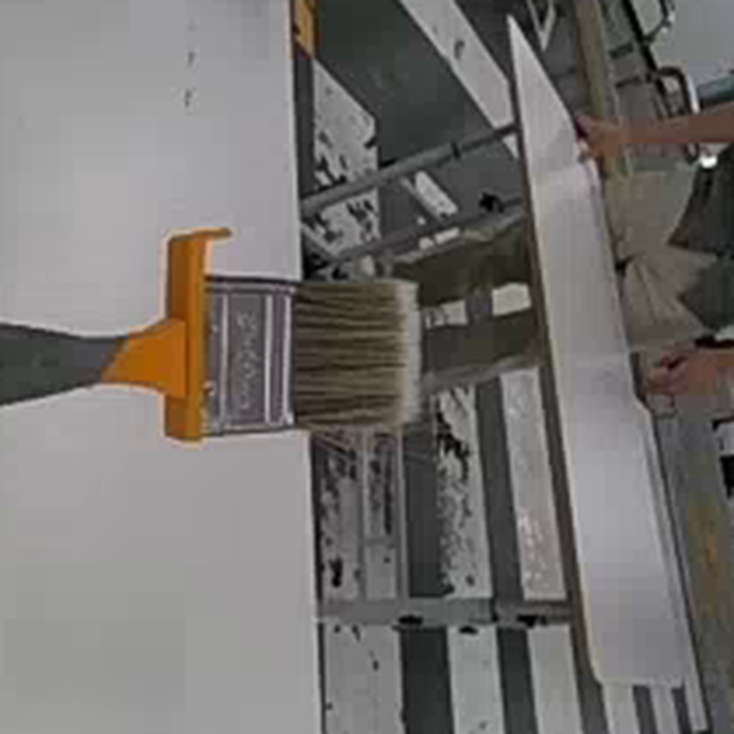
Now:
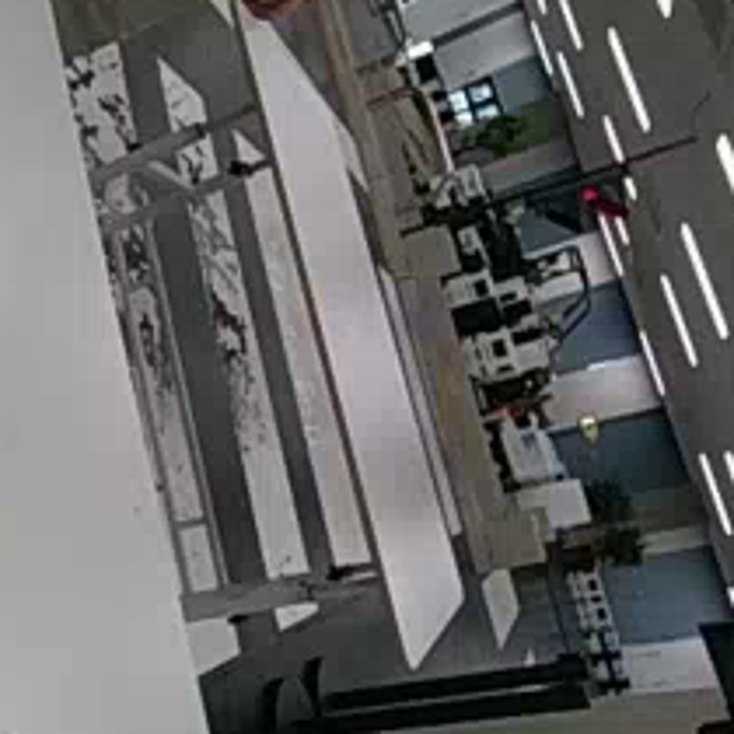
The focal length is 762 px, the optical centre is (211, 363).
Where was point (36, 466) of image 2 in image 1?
[180, 705]
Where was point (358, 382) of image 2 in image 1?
[599, 574]
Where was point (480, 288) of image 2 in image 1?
out of view
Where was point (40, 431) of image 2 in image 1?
[192, 659]
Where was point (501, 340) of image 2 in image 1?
out of view
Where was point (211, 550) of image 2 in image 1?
[395, 700]
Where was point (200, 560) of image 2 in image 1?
[381, 710]
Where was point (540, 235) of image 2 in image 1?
out of view
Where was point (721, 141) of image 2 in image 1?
out of view
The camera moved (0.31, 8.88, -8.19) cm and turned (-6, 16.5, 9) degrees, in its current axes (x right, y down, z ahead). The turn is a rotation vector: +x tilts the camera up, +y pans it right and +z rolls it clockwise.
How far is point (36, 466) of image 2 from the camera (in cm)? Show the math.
In image 1: (180, 705)
Lens distortion: small
Without the rotation = (180, 705) rotated by (6, -16.5, -9) degrees = (8, 643)
Shift in y = 643 − 466 = 177 px
Pixels from centre = 643 − 363 = 280 px
Depth = (focal length × move down − pixels from centre × move ahead) ÷ shift = (762 × 8.88 − 280 × (-8.19)) ÷ 177 = (6766.56 − (-2293.2)) ÷ 177 = 9059.76 ÷ 177 = 51.2 cm
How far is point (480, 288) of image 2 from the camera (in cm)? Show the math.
In image 1: out of view, so can't triangulate
Depth by eye ≈ 910.3 cm
